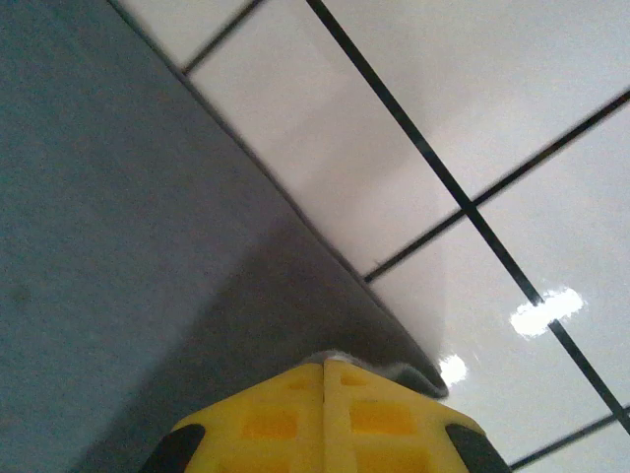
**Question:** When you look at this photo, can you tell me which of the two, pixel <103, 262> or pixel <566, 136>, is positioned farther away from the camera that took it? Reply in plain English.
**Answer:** For pixel <103, 262> versus pixel <566, 136>, the deeper object is pixel <103, 262>.

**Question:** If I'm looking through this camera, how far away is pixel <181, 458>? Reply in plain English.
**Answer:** The distance between the lens and pixel <181, 458> is 0.055 metres.

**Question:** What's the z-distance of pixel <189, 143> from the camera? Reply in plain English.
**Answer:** The z-distance from the camera to pixel <189, 143> is 0.143 metres.

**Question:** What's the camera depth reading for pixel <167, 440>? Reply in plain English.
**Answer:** The estimated depth of pixel <167, 440> from the camera is 0.060 metres.

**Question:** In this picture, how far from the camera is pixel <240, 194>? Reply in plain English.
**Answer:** The estimated depth of pixel <240, 194> from the camera is 0.145 metres.

